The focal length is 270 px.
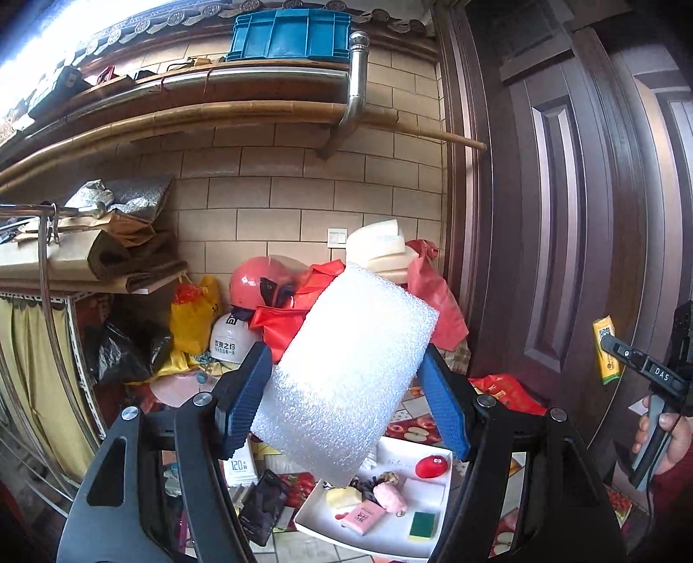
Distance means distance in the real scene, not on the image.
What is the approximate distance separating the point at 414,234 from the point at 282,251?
621 millimetres

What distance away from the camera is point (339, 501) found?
37.6 centimetres

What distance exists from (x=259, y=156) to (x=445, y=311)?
0.977 metres

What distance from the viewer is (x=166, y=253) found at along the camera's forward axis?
0.896 meters

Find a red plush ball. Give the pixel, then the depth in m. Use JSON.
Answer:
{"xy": [431, 466], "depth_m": 0.443}

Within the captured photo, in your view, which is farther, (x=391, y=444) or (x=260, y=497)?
(x=391, y=444)

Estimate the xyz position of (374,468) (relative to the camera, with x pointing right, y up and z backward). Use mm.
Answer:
(73, -425, -503)

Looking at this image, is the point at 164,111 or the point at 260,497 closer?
the point at 260,497

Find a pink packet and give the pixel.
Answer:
(364, 518)

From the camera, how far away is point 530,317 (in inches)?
34.62

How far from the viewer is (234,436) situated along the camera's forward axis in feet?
0.220

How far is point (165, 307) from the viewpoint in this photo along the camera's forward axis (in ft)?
3.271

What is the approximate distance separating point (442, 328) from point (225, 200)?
1.001 meters

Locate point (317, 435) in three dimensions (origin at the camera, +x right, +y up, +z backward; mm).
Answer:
(-10, -59, -92)

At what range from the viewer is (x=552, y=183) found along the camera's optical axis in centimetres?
72.8

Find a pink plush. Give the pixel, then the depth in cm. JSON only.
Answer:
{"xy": [390, 496], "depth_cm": 37.4}

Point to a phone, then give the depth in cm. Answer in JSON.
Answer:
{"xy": [262, 503], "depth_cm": 34.6}

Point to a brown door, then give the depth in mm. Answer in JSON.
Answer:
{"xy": [563, 217], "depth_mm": 700}

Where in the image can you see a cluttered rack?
(65, 269)

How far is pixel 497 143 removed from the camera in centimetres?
83.7

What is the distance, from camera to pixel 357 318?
10.8 cm

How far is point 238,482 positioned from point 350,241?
35.91 inches
